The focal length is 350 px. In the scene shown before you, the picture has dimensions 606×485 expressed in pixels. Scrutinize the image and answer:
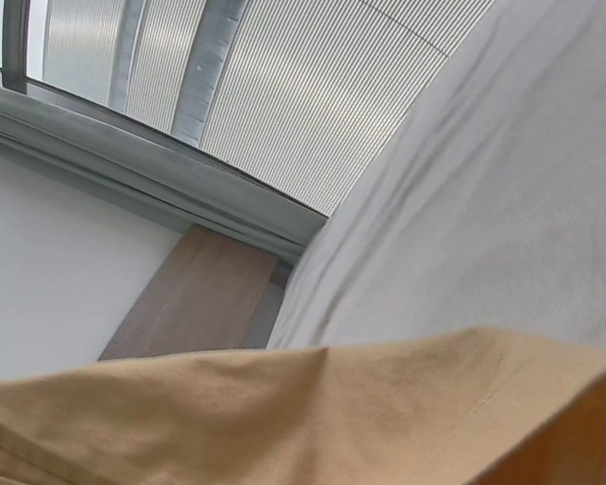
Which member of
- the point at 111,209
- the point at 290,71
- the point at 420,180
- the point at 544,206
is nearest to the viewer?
the point at 544,206

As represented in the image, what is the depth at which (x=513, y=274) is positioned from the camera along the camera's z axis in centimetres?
21.6

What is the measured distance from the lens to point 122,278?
1.257 m

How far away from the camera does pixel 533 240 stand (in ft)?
0.700

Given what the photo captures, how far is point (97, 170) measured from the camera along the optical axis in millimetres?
1354

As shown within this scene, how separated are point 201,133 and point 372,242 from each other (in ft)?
3.440

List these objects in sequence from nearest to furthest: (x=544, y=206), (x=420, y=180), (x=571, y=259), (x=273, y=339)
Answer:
(x=571, y=259) → (x=544, y=206) → (x=420, y=180) → (x=273, y=339)

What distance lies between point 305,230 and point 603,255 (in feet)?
4.050

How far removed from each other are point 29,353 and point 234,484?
3.818 ft

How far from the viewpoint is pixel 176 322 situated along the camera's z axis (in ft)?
3.685

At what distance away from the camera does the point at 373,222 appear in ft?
2.156

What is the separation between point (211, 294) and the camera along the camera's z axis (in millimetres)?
1253

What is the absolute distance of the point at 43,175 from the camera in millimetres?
1453

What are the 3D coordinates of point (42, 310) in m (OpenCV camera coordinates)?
(-0.909, 0.179, 1.043)

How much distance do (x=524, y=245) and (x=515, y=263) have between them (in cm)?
1.5

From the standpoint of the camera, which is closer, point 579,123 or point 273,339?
point 579,123

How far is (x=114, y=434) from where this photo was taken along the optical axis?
155 millimetres

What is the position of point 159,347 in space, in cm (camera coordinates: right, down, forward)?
(-46.8, 31.2, 103.7)

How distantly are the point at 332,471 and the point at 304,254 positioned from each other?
1.216 meters

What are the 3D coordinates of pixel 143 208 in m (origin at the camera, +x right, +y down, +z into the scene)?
(-0.683, -0.166, 1.473)

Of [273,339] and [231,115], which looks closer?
[273,339]

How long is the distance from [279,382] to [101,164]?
1.459 meters

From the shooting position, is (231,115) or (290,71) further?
(231,115)
